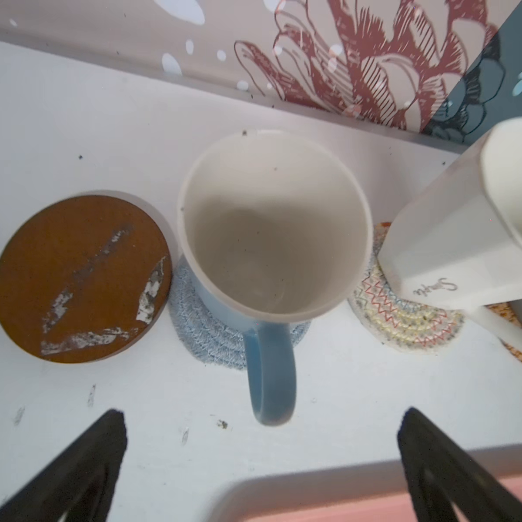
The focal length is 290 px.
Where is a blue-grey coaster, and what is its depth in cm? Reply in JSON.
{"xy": [206, 333], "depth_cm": 20.2}
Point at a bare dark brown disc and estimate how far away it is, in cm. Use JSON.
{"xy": [82, 279], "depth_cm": 19.5}
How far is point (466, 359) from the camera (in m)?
0.233
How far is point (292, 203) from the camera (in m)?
0.162
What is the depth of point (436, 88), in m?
0.293
